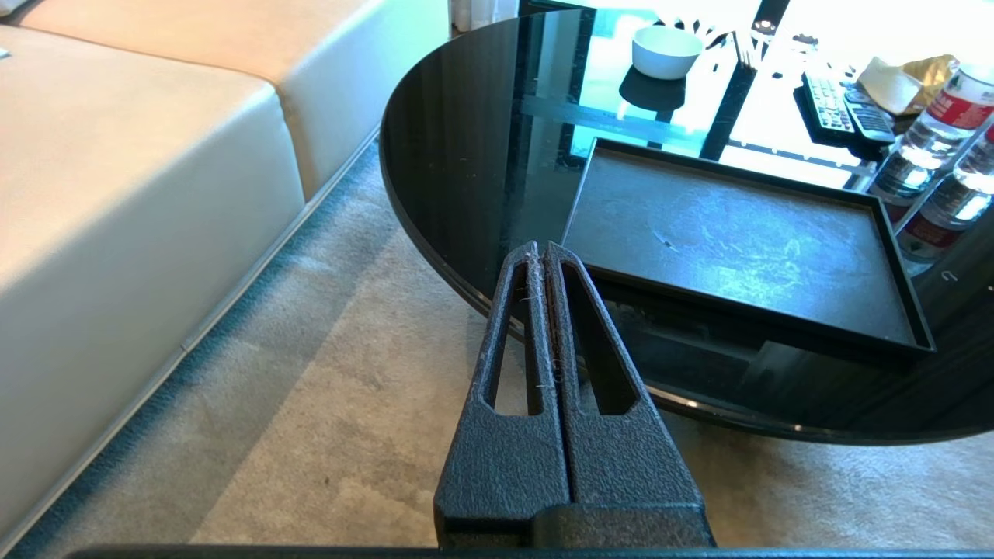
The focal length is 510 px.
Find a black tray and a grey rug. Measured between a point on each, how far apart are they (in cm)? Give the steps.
Black tray: pixel (747, 243), depth: about 56.5 cm
Grey rug: pixel (281, 449), depth: about 83.3 cm
Gap in the image plane: about 70.5 cm
Depth gap = 83.3 - 56.5 = 26.8 cm
Straight-line distance = sqrt(gap in the image plane^2 + depth gap^2) = sqrt(70.5^2 + 26.8^2) = 75.4 cm
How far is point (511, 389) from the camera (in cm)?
91.2
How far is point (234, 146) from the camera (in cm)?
77.1
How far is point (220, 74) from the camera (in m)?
0.828
